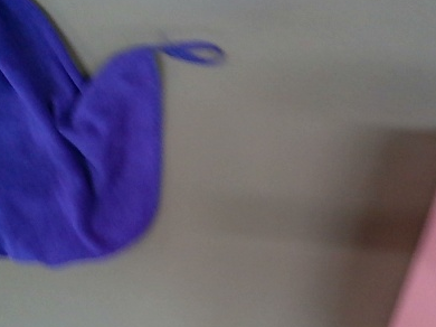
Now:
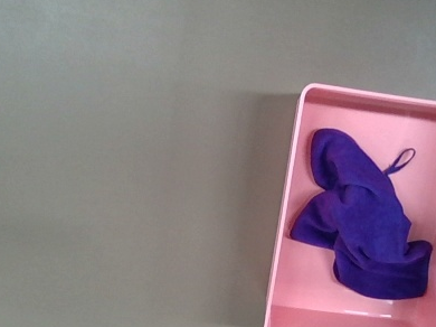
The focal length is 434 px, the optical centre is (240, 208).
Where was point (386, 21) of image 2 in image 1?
out of view
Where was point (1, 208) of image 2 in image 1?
out of view
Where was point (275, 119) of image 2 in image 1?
[416, 170]
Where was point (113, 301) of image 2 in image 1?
out of view
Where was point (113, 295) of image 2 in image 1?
out of view
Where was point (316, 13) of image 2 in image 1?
out of view
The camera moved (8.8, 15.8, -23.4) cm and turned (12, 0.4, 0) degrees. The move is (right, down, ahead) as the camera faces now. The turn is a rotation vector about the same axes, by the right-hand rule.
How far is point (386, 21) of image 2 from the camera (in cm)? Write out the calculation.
In image 1: out of view, so can't triangulate
Estimated depth ≈ 53.5 cm
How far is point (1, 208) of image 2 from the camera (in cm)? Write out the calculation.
In image 1: out of view, so can't triangulate
Estimated depth ≈ 59.7 cm
